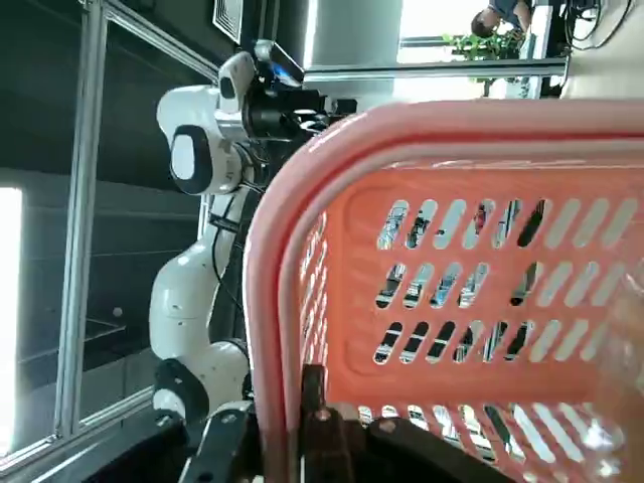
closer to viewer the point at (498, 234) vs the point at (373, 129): point at (373, 129)
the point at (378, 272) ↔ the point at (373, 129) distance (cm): 16.7
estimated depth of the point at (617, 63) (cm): 68.6
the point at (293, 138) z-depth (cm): 60.1
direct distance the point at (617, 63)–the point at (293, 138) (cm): 59.4
